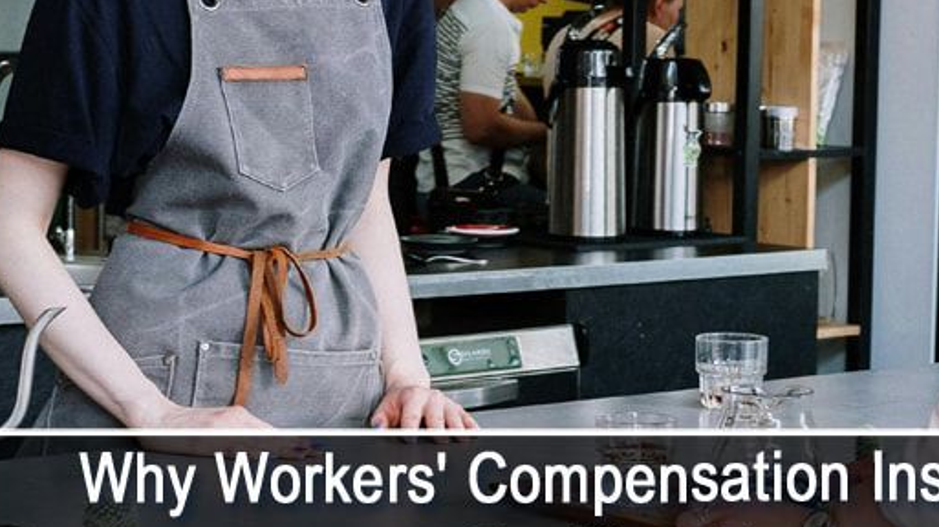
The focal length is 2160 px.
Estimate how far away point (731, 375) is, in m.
2.17
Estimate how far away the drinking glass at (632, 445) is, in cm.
189.7
